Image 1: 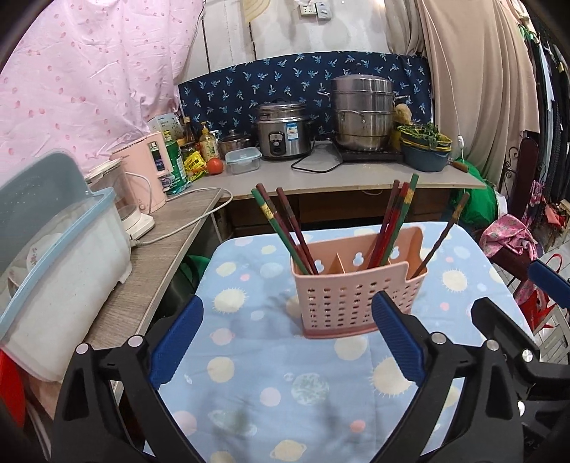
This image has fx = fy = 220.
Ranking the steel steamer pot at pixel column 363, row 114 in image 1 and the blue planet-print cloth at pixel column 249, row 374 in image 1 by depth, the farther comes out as the steel steamer pot.
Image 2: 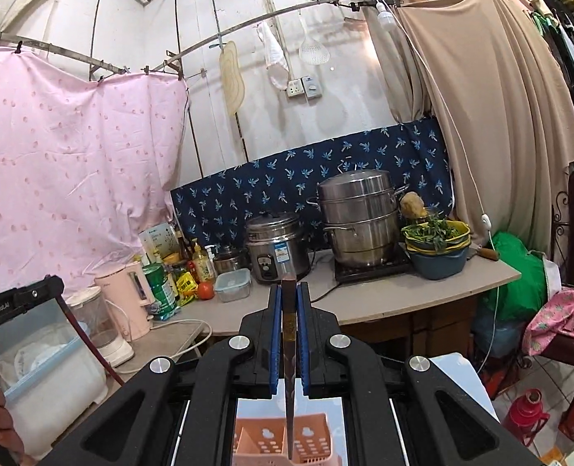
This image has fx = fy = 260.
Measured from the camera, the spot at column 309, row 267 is 108.0 cm away.
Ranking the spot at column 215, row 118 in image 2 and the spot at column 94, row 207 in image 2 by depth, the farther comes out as the spot at column 215, row 118 in image 2.
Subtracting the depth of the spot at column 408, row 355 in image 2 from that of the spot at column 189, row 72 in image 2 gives 40.2 cm.
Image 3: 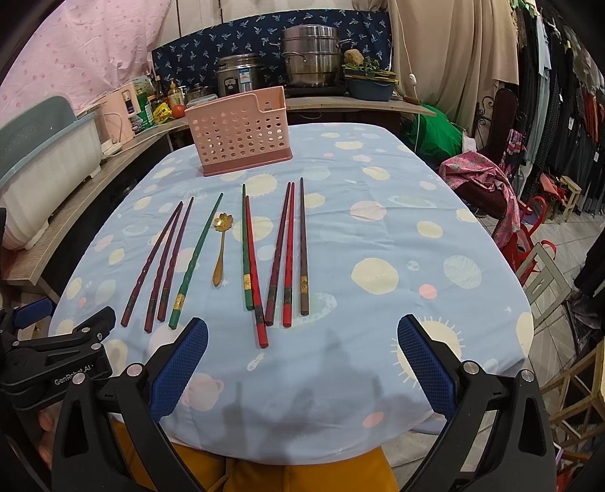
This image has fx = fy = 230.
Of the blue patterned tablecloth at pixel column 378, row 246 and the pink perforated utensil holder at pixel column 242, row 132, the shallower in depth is the blue patterned tablecloth.
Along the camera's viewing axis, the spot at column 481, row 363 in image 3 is 14.6 cm out.
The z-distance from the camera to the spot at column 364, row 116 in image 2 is 118.2 cm.
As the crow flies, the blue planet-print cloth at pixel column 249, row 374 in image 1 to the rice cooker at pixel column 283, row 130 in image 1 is 86.4 cm.
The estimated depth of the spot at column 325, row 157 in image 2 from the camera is 114.4 cm.
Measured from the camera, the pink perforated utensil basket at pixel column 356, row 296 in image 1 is 25.2 cm away.
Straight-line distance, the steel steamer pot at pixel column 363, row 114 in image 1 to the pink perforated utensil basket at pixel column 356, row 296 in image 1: 73.8 cm.
